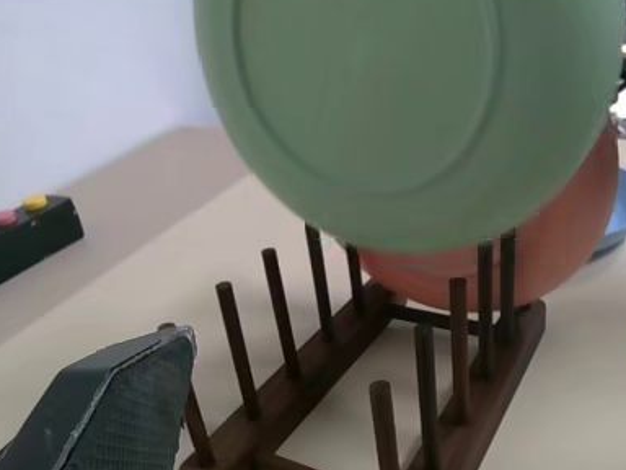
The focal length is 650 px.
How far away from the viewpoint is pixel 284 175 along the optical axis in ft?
0.934

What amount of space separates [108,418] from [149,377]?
13 millimetres

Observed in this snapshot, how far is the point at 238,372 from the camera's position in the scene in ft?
1.048

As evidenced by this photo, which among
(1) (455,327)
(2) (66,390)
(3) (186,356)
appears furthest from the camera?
(1) (455,327)

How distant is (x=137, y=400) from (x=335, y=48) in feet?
0.614

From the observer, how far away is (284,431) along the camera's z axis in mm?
329

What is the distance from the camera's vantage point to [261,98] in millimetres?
270

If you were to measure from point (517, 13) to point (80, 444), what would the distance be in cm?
20.0

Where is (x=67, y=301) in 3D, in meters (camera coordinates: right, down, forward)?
(-0.192, 0.053, 0.515)

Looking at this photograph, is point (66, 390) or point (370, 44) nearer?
point (66, 390)

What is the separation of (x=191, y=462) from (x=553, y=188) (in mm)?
208

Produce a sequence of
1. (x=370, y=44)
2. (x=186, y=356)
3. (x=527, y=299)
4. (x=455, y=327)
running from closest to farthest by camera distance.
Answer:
(x=186, y=356), (x=370, y=44), (x=455, y=327), (x=527, y=299)

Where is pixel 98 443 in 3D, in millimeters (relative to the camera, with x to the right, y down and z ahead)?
(-23, 23, 69)

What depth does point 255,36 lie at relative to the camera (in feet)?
0.854

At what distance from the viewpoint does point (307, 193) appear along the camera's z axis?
284mm

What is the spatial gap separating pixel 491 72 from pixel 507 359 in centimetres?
17.3

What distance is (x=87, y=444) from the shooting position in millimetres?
67

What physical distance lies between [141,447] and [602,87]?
0.210 metres

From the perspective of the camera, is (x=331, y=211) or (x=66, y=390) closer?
(x=66, y=390)

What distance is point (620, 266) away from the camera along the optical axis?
1.438 ft

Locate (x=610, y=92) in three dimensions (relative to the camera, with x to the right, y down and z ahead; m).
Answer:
(0.108, -0.052, 0.232)

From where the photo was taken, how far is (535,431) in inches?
12.06

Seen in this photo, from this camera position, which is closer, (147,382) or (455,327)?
(147,382)
